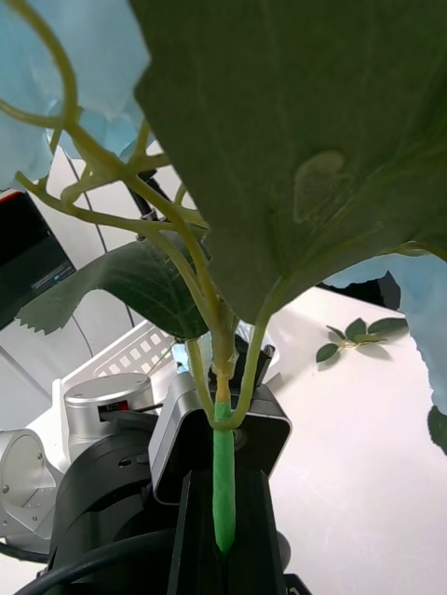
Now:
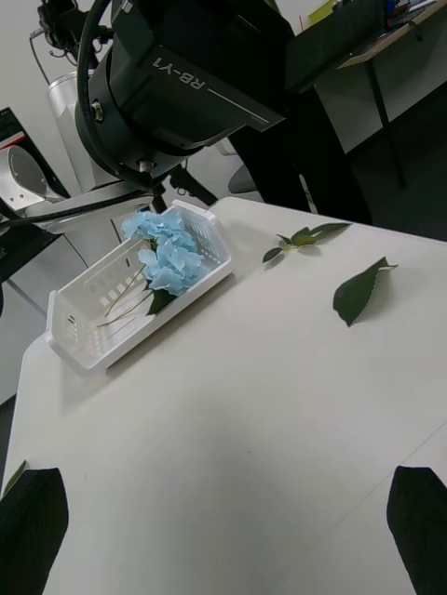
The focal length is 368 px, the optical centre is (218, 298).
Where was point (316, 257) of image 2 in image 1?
[383, 360]
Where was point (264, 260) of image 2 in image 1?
[318, 360]
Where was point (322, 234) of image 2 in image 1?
[384, 333]
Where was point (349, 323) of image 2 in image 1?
out of view
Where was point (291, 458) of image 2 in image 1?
out of view
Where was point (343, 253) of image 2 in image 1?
[420, 360]
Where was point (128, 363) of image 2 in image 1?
hidden
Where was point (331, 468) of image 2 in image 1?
out of view
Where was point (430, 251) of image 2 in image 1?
out of view
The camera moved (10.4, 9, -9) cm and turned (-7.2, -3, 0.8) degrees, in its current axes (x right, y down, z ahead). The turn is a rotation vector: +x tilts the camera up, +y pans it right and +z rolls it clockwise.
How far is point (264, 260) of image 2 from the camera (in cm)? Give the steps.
Same point in image 1: (318, 360)
Lens distortion: small
Corrected for the turn = (318, 360) rotated by (7.2, 3, -0.8) degrees = (338, 312)
Shift in x = 338 - 264 = 74 px
Pixels from centre = 338 - 218 = 120 px
Depth = (focal length * move right - pixels from centre * move ahead) / shift = (368 * 10.4 - 120 * (-9)) / 74 = (3827.2 - (-1080)) / 74 = 4907.2 / 74 = 66.3 cm
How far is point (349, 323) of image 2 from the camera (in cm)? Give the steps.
Same point in image 1: out of view, so can't triangulate
Depth by eye ~ 45.4 cm
